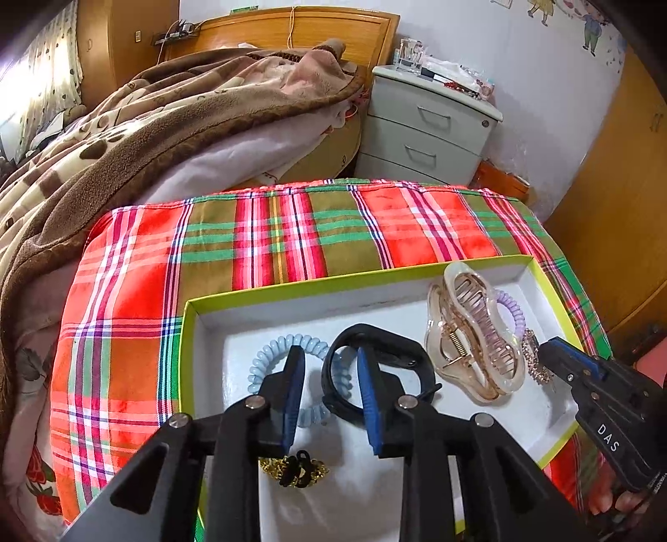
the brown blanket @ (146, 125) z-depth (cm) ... 26
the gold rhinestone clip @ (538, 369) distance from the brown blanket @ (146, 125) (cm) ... 57
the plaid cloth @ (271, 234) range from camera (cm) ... 20
